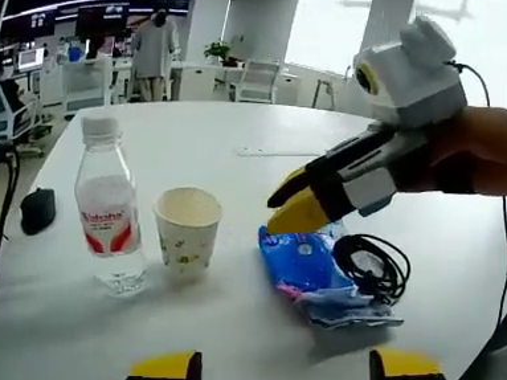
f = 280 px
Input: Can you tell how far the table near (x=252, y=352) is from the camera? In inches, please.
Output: That's 9.2 inches.
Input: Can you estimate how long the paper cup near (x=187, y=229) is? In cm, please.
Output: 9.6 centimetres, roughly.
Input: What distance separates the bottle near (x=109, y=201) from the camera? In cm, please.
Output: It's about 18.0 centimetres away.
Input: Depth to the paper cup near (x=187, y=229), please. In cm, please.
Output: Approximately 23.5 centimetres.
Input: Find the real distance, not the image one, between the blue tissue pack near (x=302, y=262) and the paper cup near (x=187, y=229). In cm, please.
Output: I get 13.6 centimetres.
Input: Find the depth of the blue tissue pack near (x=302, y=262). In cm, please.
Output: 31.3 centimetres.
